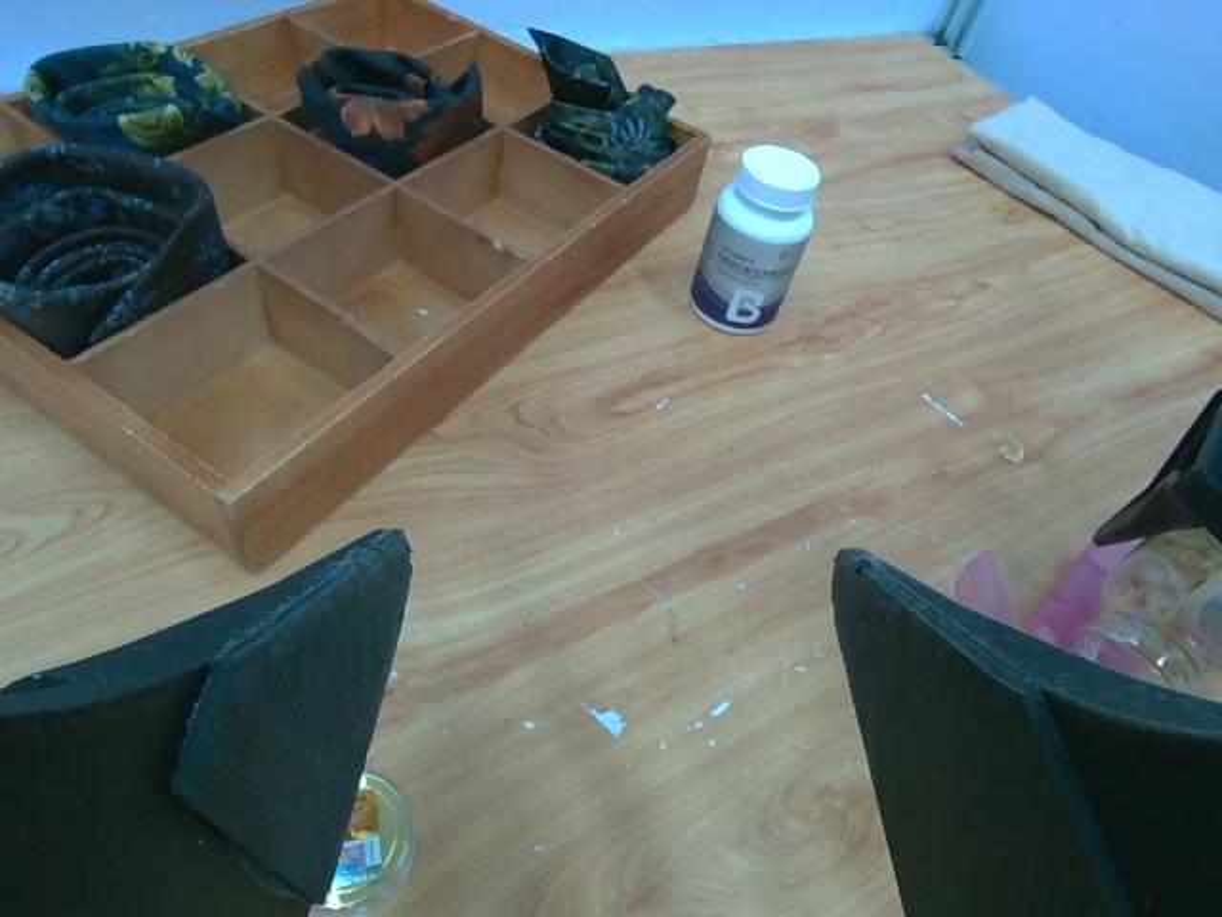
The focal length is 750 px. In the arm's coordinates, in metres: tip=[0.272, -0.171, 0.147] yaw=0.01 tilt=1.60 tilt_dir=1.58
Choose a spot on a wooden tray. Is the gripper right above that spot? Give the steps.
Wooden tray: at (375, 297)
Spot straight below the gripper: (558, 783)
Offset right in the image ≈ -0.112 m
Offset up in the image ≈ 0.223 m
Image right, in the arm's axes = (cos(yaw), sin(yaw)) = (cos(0.01), sin(0.01)) = (1.000, 0.010)
Image up, in the arm's axes = (-sin(yaw), cos(yaw)) = (-0.010, 1.000)
Move = offset right * image right + offset up * image up = -0.112 * (1.000, 0.010) + 0.223 * (-0.010, 1.000) = (-0.114, 0.222) m
New position = tip + move = (0.272, -0.171) + (-0.114, 0.222) = (0.158, 0.051) m
Length of the move = sqrt((-0.114)^2 + 0.222^2) = 0.250 m
Lined up (within 0.02 m)? 0.250 >= 0.02, so no
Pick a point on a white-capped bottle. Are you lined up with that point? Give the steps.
White-capped bottle: at (760, 228)
Spot straight below the gripper: (558, 783)
Offset right in the image ≈ 0.072 m
Offset up in the image ≈ 0.239 m
Image right, in the arm's axes = (cos(yaw), sin(yaw)) = (cos(0.01), sin(0.01)) = (1.000, 0.010)
Image up, in the arm's axes = (-sin(yaw), cos(yaw)) = (-0.010, 1.000)
Move = offset right * image right + offset up * image up = 0.072 * (1.000, 0.010) + 0.239 * (-0.010, 1.000) = (0.070, 0.240) m
New position = tip + move = (0.272, -0.171) + (0.070, 0.240) = (0.342, 0.069) m
Length of the move = sqrt(0.070^2 + 0.240^2) = 0.250 m
Lined up (within 0.02 m)? 0.250 >= 0.02, so no
